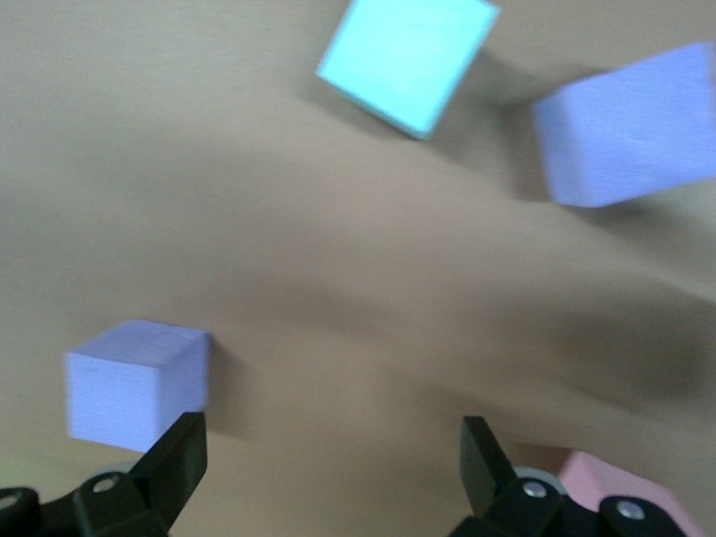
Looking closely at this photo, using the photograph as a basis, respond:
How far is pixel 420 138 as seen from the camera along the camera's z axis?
0.818ft

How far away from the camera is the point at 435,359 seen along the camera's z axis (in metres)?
0.291

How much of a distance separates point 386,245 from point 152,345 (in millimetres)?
164

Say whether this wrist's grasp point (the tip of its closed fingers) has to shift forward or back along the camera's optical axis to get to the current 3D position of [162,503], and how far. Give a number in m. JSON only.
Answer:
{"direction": "back", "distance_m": 0.046}

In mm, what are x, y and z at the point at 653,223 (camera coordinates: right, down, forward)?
(173, -30, 254)

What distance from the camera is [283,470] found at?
0.326 meters

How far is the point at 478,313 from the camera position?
281 millimetres

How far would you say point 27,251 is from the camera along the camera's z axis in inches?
12.46

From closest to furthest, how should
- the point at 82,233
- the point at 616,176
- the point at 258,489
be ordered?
the point at 616,176, the point at 82,233, the point at 258,489

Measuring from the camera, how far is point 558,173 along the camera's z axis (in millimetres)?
242

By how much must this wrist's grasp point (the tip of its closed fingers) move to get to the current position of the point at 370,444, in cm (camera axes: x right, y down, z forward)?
(1.7, 6.1, 14.8)

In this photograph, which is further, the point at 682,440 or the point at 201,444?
the point at 682,440

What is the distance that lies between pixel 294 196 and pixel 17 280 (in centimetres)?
22.7

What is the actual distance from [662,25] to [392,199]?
0.173m

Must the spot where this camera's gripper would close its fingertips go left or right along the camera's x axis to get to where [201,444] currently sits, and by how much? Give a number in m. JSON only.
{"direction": "left", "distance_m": 0.045}

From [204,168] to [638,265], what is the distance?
0.280 metres

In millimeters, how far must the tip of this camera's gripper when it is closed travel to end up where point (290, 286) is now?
146

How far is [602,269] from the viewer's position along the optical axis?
0.866 ft

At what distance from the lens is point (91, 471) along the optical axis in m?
0.353

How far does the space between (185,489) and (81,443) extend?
0.934 feet

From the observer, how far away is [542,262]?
0.880ft

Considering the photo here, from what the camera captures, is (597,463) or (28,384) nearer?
(597,463)

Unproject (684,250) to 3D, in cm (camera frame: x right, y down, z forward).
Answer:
(19.2, -1.4, 25.5)

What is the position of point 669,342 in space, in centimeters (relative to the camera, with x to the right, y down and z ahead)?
(19.2, 4.3, 26.8)

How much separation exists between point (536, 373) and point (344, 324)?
0.131m

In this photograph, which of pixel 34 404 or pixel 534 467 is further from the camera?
pixel 34 404

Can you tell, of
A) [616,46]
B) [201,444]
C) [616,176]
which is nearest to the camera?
[201,444]
